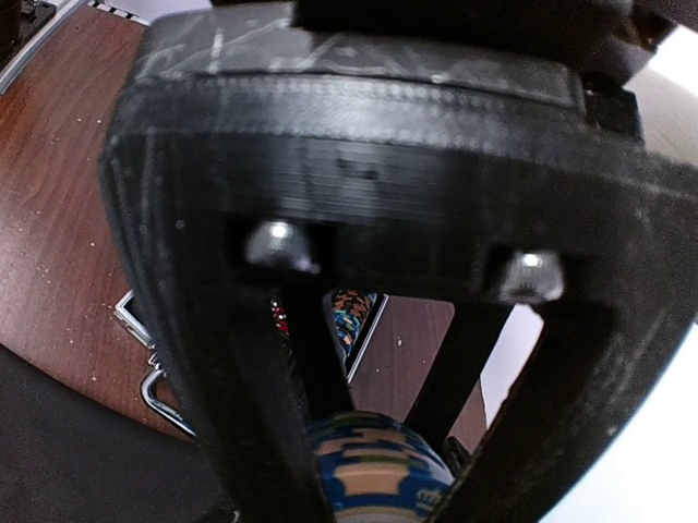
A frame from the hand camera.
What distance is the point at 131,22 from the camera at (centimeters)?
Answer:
37.2 centimeters.
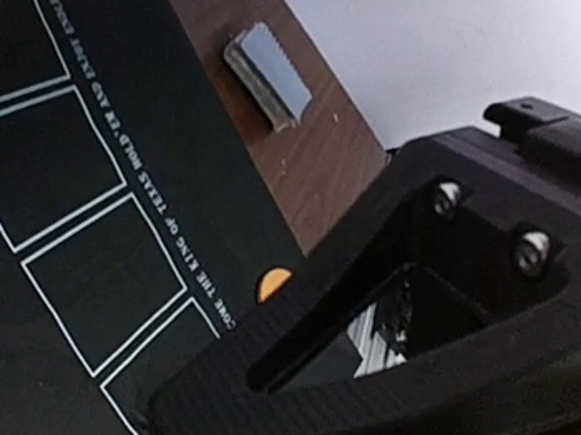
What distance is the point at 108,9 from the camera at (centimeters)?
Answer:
36.5 centimeters.
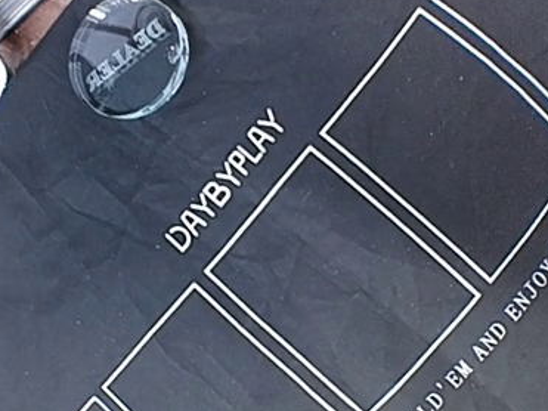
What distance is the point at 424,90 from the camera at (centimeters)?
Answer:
20.1 centimeters.
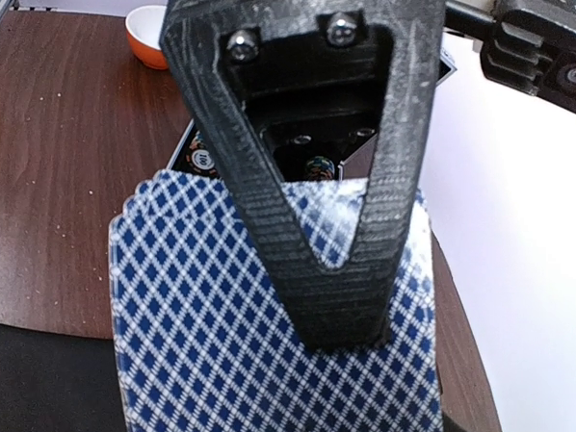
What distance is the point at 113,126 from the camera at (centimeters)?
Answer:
32.2 centimeters.
